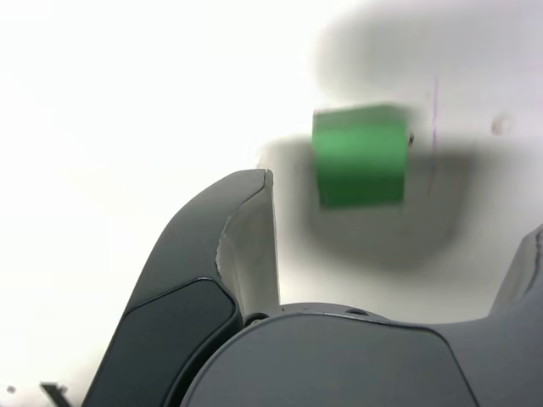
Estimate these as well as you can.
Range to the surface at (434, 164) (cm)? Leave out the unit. 18.7
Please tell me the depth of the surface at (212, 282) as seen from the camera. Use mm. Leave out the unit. 73
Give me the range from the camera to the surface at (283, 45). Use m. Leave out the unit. 0.167
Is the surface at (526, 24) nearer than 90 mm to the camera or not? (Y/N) N
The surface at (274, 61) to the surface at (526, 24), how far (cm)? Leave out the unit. 11.8
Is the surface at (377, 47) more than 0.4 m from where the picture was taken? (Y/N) N
